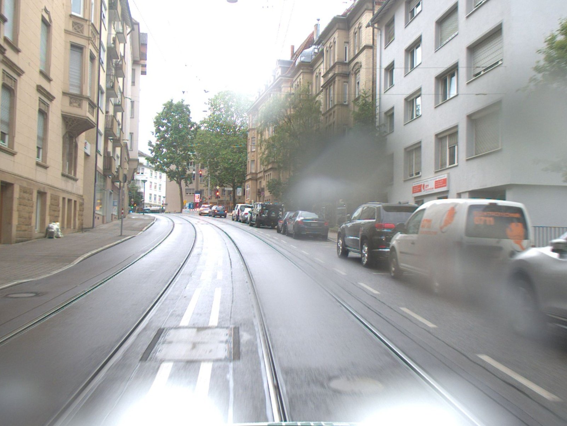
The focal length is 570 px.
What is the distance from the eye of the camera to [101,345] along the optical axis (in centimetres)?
678

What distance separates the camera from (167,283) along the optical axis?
12.5 meters

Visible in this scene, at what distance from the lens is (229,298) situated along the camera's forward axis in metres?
10.3

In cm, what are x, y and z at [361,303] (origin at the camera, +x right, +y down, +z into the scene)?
(133, 147, 972)

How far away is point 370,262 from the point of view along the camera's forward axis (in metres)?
15.9

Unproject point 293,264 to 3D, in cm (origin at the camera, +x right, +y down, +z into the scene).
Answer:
(30, 140, 1625)

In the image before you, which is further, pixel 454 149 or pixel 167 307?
pixel 454 149

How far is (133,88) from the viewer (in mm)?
62688

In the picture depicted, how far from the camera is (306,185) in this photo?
53551 millimetres

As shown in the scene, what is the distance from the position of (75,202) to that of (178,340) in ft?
78.5

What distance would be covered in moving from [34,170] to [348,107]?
1167 inches

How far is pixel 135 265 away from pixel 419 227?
790 cm

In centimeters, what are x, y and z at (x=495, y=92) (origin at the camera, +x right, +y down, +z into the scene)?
(848, -457, 2285)

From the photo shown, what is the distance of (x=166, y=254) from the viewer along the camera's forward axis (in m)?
19.6

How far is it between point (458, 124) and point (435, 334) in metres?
21.4

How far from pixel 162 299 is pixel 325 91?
42.4 m

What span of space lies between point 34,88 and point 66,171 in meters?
5.61

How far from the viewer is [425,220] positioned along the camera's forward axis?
12.0m

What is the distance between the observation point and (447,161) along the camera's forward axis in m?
29.1

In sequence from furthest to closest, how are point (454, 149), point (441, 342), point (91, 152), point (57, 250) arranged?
point (91, 152)
point (454, 149)
point (57, 250)
point (441, 342)

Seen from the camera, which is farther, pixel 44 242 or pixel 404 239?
pixel 44 242

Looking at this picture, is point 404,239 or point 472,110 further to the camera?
point 472,110

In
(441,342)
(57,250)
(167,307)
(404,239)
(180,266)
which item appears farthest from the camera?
(57,250)
